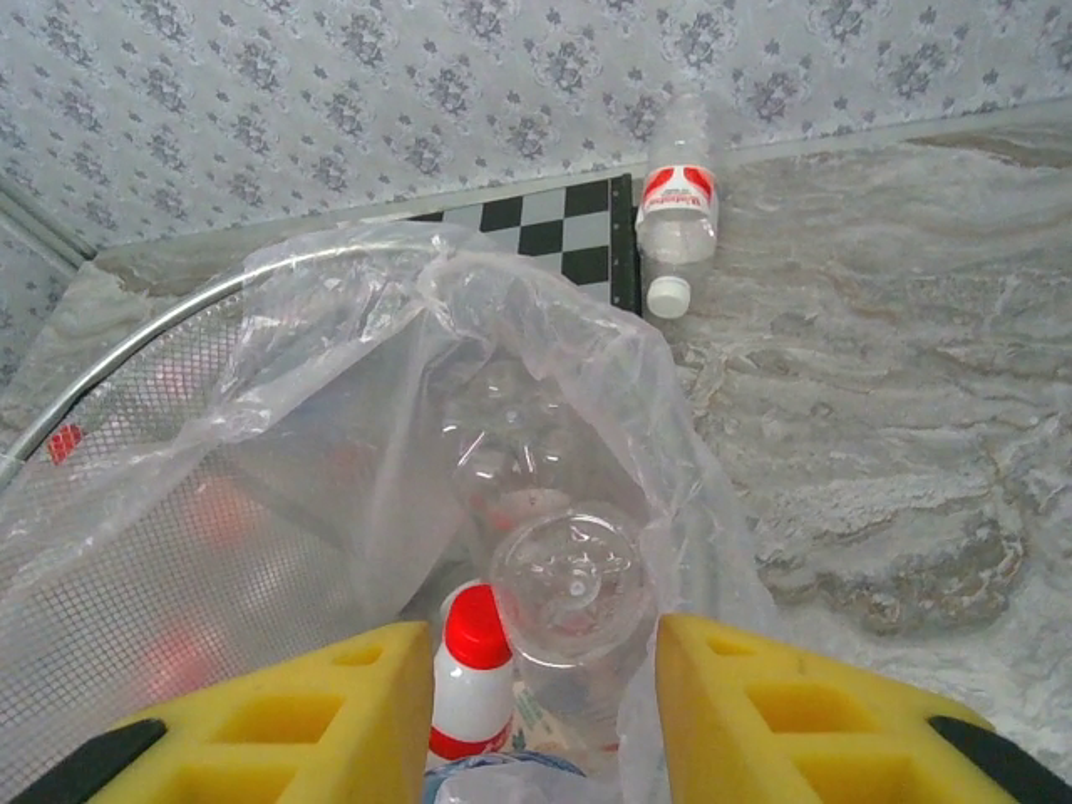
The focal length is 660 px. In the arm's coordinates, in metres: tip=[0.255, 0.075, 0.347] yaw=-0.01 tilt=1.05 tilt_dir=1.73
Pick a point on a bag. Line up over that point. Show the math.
Bag: at (553, 369)
Going straight down, the gripper lands at: (719, 784)
Gap right in the image ≈ -0.014 m
Gap up in the image ≈ 0.099 m
Image right, in the arm's axes = (cos(yaw), sin(yaw)) = (cos(-0.01), sin(-0.01)) = (1.000, -0.010)
Image up, in the arm's axes = (-sin(yaw), cos(yaw)) = (0.010, 1.000)
Move = gap right × image right + gap up × image up = -0.014 × (1.000, -0.010) + 0.099 × (0.010, 1.000) = (-0.013, 0.099) m
New position = tip + move = (0.255, 0.075) + (-0.013, 0.099) = (0.242, 0.174) m
Length of the move = √((-0.013)² + 0.099²) = 0.100 m
Lined up already (within 0.02 m)? 0.100 ≥ 0.02, so no
